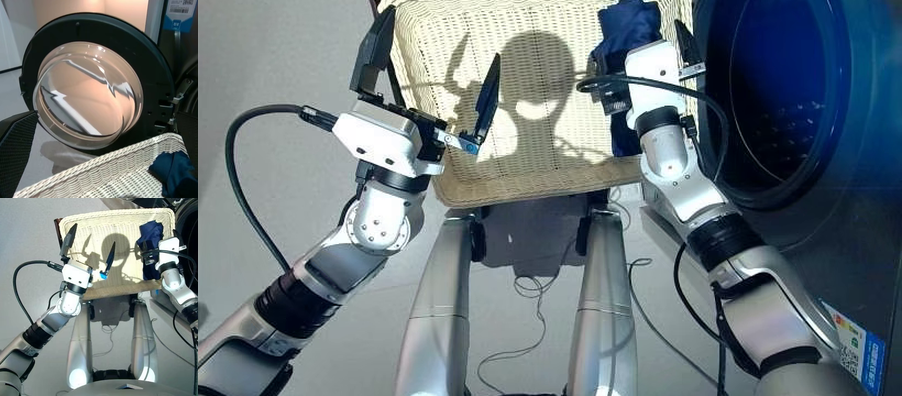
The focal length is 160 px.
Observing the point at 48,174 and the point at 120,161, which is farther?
the point at 48,174

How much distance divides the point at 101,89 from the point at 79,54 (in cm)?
9.1

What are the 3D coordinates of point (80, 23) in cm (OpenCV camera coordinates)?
(-4.0, -16.0, 34.1)

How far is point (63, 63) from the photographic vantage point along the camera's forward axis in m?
0.37

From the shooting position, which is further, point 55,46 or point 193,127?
point 55,46

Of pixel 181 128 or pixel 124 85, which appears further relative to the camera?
pixel 124 85

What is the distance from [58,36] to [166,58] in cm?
25.7

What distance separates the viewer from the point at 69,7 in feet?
3.10

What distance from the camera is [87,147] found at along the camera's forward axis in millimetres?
447

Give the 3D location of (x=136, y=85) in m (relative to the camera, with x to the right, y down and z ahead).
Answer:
(0.086, -0.031, 0.375)

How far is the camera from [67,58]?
0.36m

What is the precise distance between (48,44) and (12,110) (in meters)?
0.93

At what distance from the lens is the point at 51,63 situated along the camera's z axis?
377 mm

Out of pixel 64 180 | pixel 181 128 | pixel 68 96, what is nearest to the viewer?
pixel 181 128

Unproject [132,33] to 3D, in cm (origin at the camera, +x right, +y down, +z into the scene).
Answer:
(6.6, -13.1, 32.9)

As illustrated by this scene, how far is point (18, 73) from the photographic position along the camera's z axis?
64.55 inches

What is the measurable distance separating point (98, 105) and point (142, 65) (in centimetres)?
13.5

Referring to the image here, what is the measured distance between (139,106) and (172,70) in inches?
4.47

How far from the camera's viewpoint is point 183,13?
32.7cm

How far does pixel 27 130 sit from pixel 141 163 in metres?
0.37

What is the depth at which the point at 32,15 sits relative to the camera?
36.83 inches

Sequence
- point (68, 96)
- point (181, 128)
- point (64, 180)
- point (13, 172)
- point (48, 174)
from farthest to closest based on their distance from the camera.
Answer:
point (48, 174), point (68, 96), point (64, 180), point (181, 128), point (13, 172)

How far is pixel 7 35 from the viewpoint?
1.51 meters
